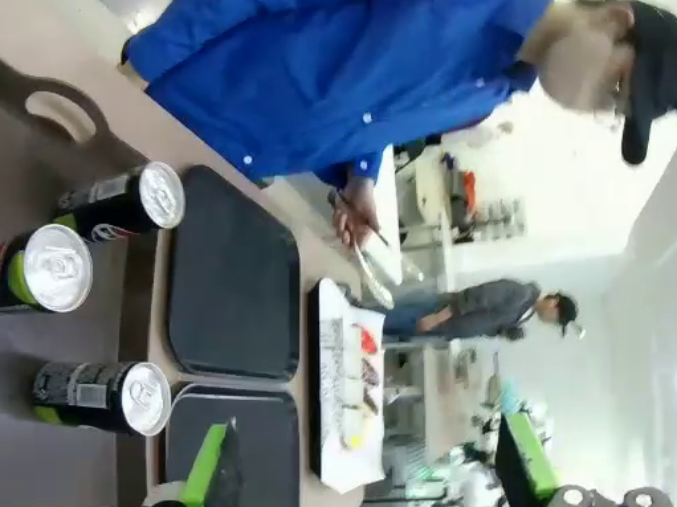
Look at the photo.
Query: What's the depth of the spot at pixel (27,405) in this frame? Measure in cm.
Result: Approximately 31.3 cm.
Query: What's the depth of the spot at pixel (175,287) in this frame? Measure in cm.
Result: Approximately 51.9 cm.
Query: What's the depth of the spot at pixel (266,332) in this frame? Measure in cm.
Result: Approximately 70.7 cm.
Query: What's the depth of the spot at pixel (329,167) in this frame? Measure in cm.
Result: Approximately 84.1 cm.
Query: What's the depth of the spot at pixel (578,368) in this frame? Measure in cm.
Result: Approximately 333.7 cm.
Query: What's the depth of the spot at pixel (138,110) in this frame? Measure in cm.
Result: Approximately 49.7 cm.
